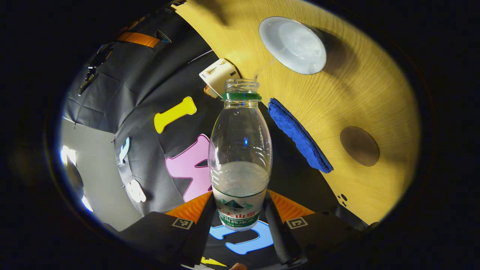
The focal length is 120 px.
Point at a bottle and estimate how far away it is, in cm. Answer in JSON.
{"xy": [240, 141], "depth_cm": 9.0}
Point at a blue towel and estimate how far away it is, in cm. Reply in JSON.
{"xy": [289, 124], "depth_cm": 39.3}
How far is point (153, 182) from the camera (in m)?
0.541
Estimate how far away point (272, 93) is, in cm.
34.9
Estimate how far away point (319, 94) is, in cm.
15.9
